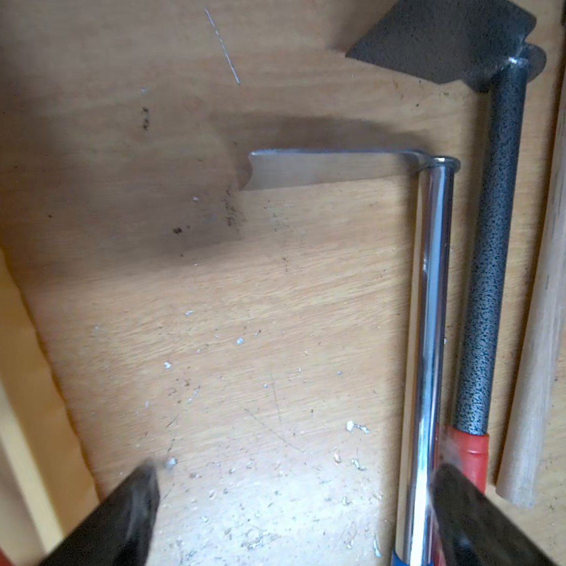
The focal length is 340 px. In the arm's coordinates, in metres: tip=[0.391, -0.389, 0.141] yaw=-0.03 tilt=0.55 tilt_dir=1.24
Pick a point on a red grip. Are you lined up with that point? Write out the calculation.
Red grip: at (471, 456)
Going straight down, the gripper lands at: (251, 385)
Error right in the image ≈ 0.137 m
Error up in the image ≈ -0.042 m
Image right, in the arm's axes = (cos(yaw), sin(yaw)) = (cos(-0.03), sin(-0.03)) = (1.000, -0.030)
Image up, in the arm's axes = (-sin(yaw), cos(yaw)) = (0.030, 1.000)
Move = error right × image right + error up × image up = 0.137 × (1.000, -0.030) + (-0.042) × (0.030, 1.000) = (0.136, -0.046) m
Target = tip + move = (0.391, -0.389) + (0.136, -0.046) = (0.527, -0.435) m
Distance to move = √(0.136² + (-0.046)²) = 0.144 m
Lined up (within 0.02 m)? 0.144 ≥ 0.02, so no
